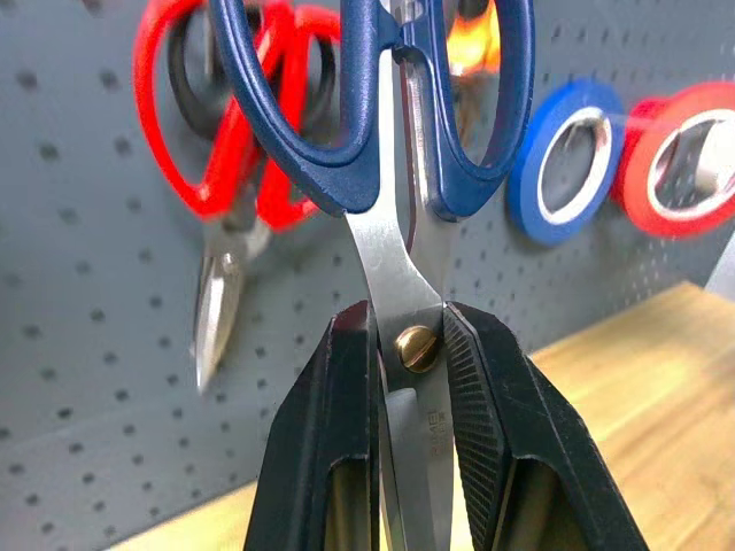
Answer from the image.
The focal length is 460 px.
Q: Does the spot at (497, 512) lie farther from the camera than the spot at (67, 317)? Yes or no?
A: No
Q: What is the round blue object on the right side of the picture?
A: It appears to be a roll of blue tape.
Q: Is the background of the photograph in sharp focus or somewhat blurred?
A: The background is somewhat blurred.
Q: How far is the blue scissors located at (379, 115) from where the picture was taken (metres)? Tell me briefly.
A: The camera is separated from the blue scissors located at (379, 115) by 0.095 m.
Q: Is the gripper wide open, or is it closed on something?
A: Closed on an object.
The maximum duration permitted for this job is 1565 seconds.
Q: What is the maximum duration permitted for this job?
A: The maximum permitted duration is 1565 seconds.
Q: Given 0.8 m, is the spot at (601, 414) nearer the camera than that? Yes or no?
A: Yes
